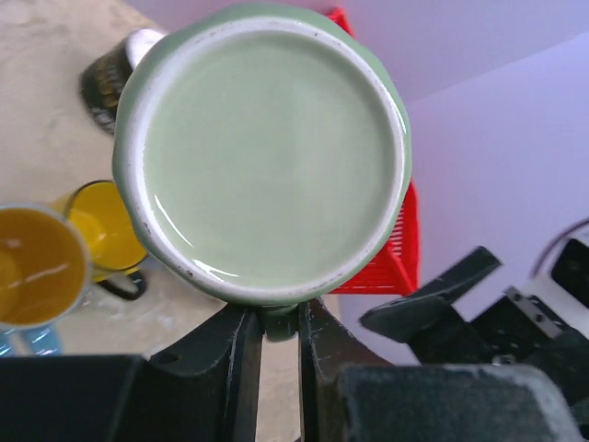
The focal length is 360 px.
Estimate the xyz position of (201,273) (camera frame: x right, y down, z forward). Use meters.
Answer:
(-0.026, 0.013, 0.094)

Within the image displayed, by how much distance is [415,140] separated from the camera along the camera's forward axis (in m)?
0.924

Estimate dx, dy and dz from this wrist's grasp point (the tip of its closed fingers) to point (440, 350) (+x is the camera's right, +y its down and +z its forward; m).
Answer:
(0.116, 0.073, 0.126)

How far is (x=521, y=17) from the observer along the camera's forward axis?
0.701 m

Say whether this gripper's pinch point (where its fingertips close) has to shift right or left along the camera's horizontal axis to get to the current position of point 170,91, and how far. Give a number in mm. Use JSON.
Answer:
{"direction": "left", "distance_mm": 23}

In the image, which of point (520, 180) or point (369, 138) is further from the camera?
point (520, 180)

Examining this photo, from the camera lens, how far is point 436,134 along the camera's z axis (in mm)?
898

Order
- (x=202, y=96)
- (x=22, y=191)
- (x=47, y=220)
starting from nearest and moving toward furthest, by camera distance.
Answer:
(x=202, y=96)
(x=47, y=220)
(x=22, y=191)

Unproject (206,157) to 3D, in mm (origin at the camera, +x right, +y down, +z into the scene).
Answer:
(-24, -17, 91)

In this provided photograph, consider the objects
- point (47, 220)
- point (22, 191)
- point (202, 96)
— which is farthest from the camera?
point (22, 191)

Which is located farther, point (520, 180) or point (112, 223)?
point (520, 180)

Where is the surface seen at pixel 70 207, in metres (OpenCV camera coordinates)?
(-0.197, -0.014, 0.304)

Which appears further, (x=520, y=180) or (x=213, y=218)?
(x=520, y=180)

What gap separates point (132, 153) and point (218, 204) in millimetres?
24

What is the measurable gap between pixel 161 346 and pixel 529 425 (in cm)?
47.9

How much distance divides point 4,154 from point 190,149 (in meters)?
0.367

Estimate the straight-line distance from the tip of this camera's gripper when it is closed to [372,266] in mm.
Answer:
482

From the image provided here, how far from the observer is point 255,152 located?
9.2 centimetres

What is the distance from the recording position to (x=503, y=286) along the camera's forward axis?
782 mm

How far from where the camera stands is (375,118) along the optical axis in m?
0.096

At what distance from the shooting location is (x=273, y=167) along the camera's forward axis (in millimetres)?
94

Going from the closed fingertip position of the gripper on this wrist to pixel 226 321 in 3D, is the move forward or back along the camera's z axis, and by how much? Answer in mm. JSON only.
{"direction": "back", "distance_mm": 54}

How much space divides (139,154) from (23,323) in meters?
0.221

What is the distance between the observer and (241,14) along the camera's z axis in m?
0.082

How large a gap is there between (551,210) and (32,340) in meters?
0.890

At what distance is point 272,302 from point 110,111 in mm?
409

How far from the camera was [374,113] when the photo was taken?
9.5 centimetres
